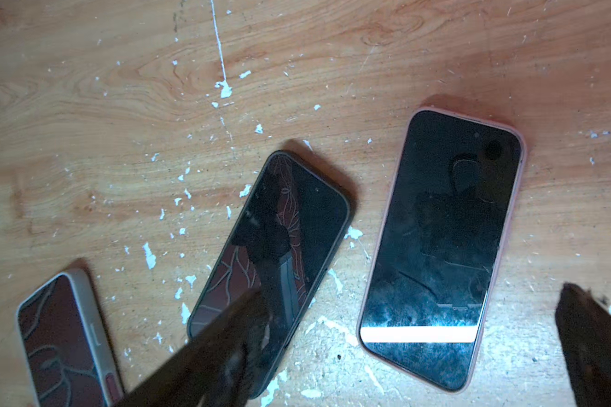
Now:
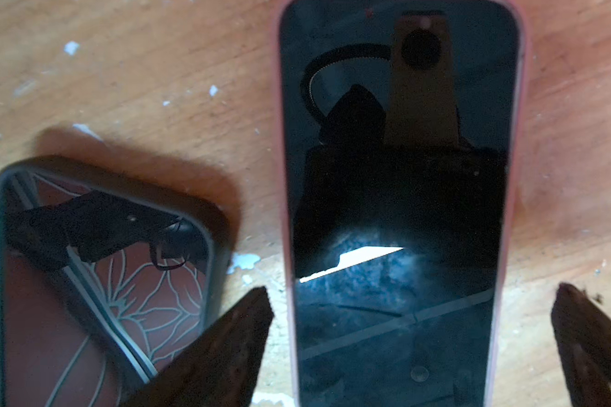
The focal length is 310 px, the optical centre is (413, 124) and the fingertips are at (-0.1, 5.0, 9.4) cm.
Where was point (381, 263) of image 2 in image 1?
[427, 253]
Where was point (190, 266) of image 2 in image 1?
[335, 223]
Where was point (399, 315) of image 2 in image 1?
[430, 289]
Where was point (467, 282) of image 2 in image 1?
[473, 278]
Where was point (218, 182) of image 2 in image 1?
[356, 185]
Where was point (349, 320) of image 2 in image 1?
[401, 282]
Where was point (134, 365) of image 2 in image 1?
[282, 284]
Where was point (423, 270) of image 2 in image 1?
[450, 264]
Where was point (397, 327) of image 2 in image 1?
[427, 297]
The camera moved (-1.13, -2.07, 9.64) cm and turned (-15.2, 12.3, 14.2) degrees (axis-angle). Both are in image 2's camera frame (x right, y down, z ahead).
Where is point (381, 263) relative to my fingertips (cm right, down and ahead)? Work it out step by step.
In image 1: (427, 253)
Lens distortion: small
With the camera's turn undone = (427, 253) rotated by (15.2, -12.3, -14.2) degrees = (381, 166)
Shift in y = 166 − 263 = -97 px
Pixels from centre = 166 − 124 = 42 px
Depth = (focal length × move down − pixels from centre × move ahead) ÷ shift = (310 × (-2.07) − 42 × 9.64) ÷ (-97) = (-641.7 − 404.88) ÷ (-97) = -1046.58 ÷ (-97) = 10.8 cm
Right of the camera ≈ -1.1 cm
Down from the camera ≈ 4.5 cm
Offset = (right, down, depth) − fingertips = (-1.1, 4.5, 10.8) − (-0.1, 5.0, 9.4) = (-1.0, -0.5, 1.4) cm
Is that point where the fingertips would close? maybe
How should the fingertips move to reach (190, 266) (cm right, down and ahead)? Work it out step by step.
In image 1: (335, 223)
Lens distortion: small
With the camera's turn undone = (335, 223) rotated by (15.2, -12.3, -14.2) degrees = (284, 166)
Shift in y = 166 − 266 = -100 px
Pixels from centre = 166 − 124 = 42 px
Depth = (focal length × move down − pixels from centre × move ahead) ÷ shift = (310 × (-2.07) − 42 × 9.64) ÷ (-100) = (-641.7 − 404.88) ÷ (-100) = -1046.58 ÷ (-100) = 10.5 cm
Right of the camera ≈ -7.5 cm
Down from the camera ≈ 4.5 cm
Offset = (right, down, depth) − fingertips = (-7.5, 4.5, 10.5) − (-0.1, 5.0, 9.4) = (-7.4, -0.5, 1.1) cm
Is that point where the fingertips would close? no
